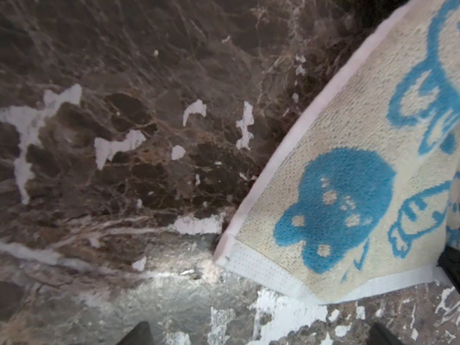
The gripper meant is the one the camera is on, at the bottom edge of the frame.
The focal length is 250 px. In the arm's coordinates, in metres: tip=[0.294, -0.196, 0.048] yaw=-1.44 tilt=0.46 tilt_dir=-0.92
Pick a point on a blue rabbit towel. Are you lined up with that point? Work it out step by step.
Blue rabbit towel: at (380, 183)
Where the gripper would land: (223, 277)
Gap right in the image ≈ 0.070 m
Gap up in the image ≈ 0.049 m
Image right, in the arm's axes = (cos(yaw), sin(yaw)) = (cos(-1.44), sin(-1.44)) = (0.130, -0.991)
Image up, in the arm's axes = (-sin(yaw), cos(yaw)) = (0.991, 0.130)
Move = gap right · image right + gap up · image up = 0.070 · (0.130, -0.991) + 0.049 · (0.991, 0.130) = (0.058, -0.063) m
Target = tip + move = (0.294, -0.196) + (0.058, -0.063) = (0.352, -0.259) m
Distance to move = √(0.058² + (-0.063)²) = 0.086 m
Lined up (within 0.02 m)? 0.086 ≥ 0.02, so no
